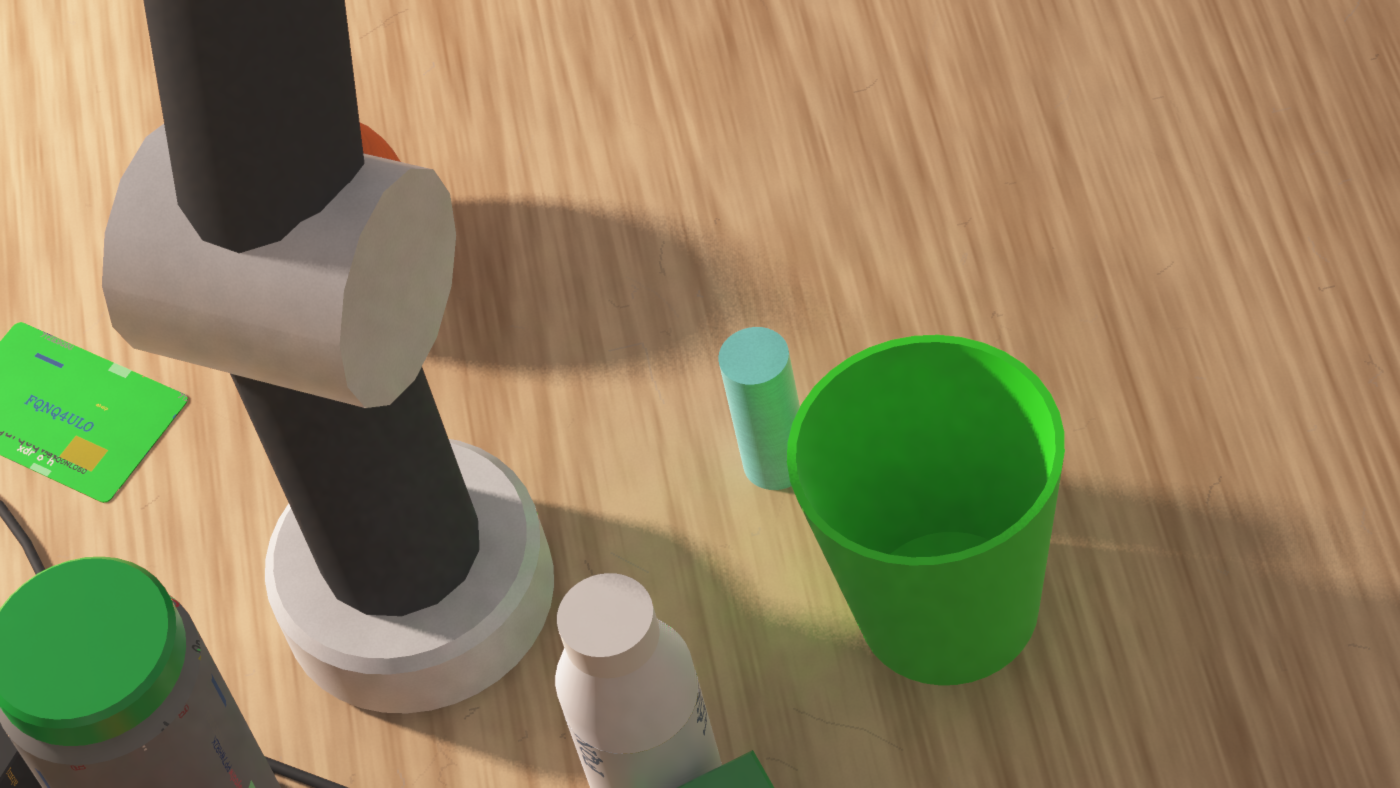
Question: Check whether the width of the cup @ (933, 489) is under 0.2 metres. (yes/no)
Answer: yes

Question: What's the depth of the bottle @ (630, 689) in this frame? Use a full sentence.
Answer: The bottle @ (630, 689) appears at a camera distance of 0.959 metres.

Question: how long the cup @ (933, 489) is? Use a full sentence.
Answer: The estimated length of the cup @ (933, 489) is 0.118 metres.

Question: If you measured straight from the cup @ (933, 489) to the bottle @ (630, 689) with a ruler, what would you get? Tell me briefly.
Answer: Straight-line distance, the cup @ (933, 489) to the bottle @ (630, 689): 0.163 metres.

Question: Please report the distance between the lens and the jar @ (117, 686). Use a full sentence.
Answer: The jar @ (117, 686) is at a depth of 0.934 metres.

